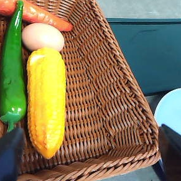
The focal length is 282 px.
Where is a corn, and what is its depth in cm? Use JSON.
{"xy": [45, 99], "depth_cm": 31.8}
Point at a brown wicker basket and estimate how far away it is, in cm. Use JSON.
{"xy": [130, 143], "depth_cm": 34.7}
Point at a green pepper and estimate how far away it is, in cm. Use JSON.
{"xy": [11, 72], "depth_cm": 34.2}
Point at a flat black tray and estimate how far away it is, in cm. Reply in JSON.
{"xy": [168, 53], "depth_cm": 53.8}
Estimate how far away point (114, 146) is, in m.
0.361
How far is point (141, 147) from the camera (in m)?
0.329
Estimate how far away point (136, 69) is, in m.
0.479
